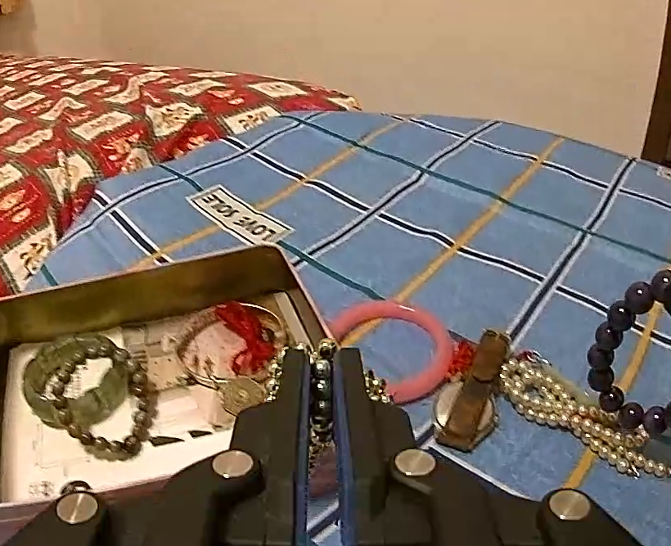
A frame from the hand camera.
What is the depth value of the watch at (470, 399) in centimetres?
25.2

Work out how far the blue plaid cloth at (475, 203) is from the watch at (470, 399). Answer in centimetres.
20.8

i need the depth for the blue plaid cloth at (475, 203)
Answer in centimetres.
41.2

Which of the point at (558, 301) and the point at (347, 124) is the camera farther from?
point at (347, 124)

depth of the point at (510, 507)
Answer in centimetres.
7.3

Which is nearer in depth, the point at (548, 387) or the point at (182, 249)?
point at (548, 387)

